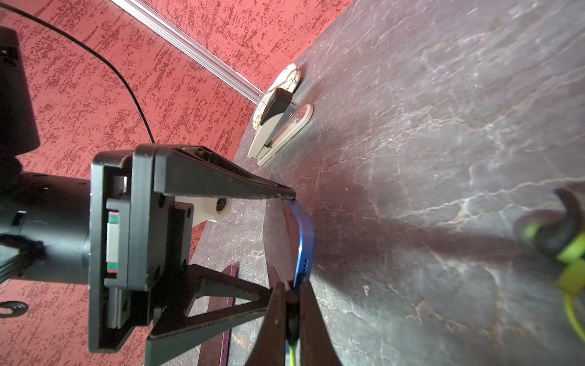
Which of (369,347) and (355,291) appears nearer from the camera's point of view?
(369,347)

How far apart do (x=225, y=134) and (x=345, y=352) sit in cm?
66.0

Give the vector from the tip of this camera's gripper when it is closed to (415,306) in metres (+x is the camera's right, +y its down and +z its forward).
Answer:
(0.069, 0.015, 0.018)

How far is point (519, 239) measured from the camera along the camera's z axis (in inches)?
3.62

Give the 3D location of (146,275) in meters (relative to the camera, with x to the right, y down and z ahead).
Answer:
(-0.073, 0.046, 0.105)

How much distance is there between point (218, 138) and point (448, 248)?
0.67 metres

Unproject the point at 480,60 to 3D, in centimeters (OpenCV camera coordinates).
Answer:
(13.1, -7.5, 13.9)

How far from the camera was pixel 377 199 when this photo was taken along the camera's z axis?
0.16 meters

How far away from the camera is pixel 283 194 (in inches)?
5.21

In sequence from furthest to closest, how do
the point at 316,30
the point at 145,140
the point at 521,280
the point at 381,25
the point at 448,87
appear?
1. the point at 145,140
2. the point at 316,30
3. the point at 381,25
4. the point at 448,87
5. the point at 521,280

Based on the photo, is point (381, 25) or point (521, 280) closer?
point (521, 280)

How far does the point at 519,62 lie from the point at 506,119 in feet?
0.12

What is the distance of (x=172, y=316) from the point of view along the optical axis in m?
0.13

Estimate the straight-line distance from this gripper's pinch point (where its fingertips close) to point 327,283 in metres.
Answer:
0.08

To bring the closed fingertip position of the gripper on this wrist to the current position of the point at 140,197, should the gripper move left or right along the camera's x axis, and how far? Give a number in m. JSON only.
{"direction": "left", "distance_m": 0.073}

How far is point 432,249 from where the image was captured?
118 mm

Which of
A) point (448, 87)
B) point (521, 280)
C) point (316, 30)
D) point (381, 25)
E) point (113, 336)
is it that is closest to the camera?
point (521, 280)

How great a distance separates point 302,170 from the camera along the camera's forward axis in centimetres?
27.4

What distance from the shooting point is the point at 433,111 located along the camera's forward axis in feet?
0.50

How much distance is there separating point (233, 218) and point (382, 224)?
1.074 feet

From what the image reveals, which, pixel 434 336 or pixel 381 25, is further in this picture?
pixel 381 25

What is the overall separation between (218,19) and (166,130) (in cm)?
31.6

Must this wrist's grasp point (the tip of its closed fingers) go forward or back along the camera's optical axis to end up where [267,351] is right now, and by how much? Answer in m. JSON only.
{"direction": "back", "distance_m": 0.035}

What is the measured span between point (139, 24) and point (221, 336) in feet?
2.48

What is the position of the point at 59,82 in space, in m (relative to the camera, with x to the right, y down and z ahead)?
(-0.546, -0.214, 0.486)

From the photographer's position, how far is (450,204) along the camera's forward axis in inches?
4.70

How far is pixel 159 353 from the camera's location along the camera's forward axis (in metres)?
0.11
